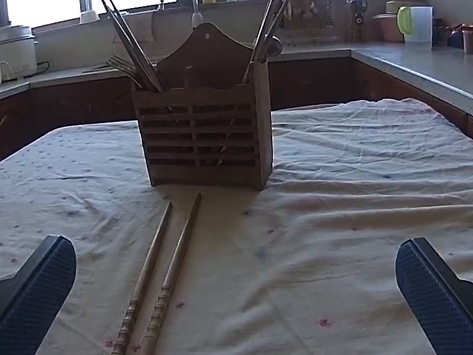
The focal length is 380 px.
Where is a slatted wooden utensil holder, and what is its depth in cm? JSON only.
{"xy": [203, 130], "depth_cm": 41.8}
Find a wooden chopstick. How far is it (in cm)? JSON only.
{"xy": [158, 313], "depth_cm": 22.6}
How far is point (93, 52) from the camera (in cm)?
209.1
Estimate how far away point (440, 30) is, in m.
1.425
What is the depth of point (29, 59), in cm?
189.2
